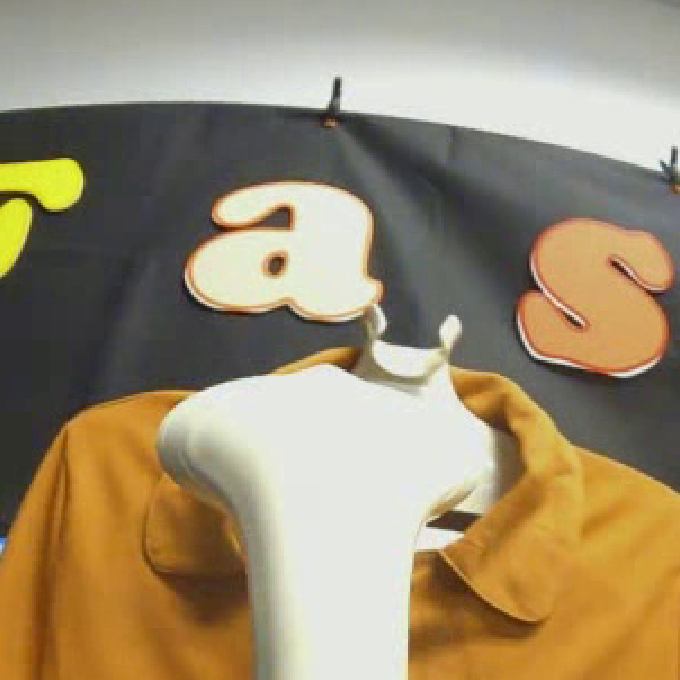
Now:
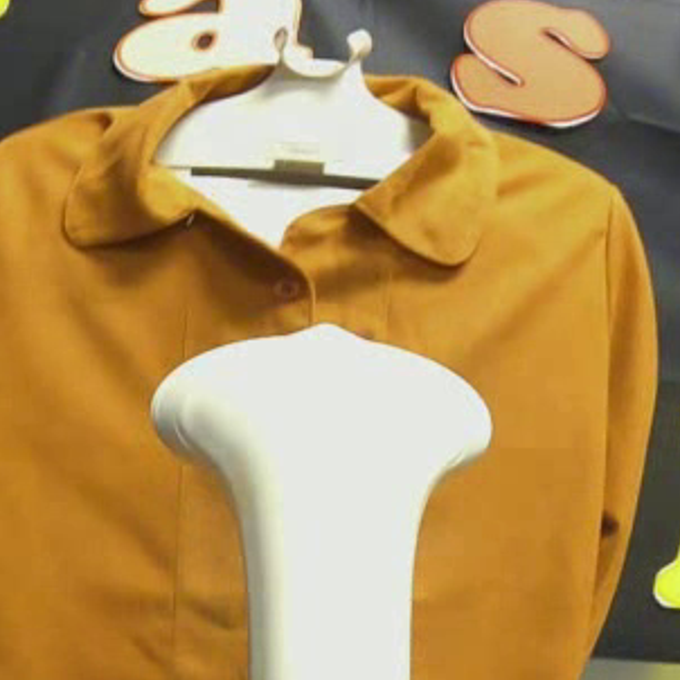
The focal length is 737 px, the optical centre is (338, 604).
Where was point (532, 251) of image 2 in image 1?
[611, 598]
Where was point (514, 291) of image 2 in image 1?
[591, 646]
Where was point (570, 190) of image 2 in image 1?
[650, 520]
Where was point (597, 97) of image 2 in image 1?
[660, 339]
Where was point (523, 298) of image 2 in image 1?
[600, 652]
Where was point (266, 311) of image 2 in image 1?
hidden
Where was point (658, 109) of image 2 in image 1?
out of view
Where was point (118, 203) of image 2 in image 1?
[202, 532]
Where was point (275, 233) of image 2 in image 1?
hidden
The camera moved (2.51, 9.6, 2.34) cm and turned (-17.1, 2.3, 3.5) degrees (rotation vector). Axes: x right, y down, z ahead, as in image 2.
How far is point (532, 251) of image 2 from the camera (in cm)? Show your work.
In image 1: (611, 598)
Lens distortion: too large to triangulate
Depth by eye ≈ 35.5 cm
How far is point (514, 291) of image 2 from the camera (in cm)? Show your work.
In image 1: (591, 646)
Lens distortion: too large to triangulate
Depth by eye ≈ 35.8 cm
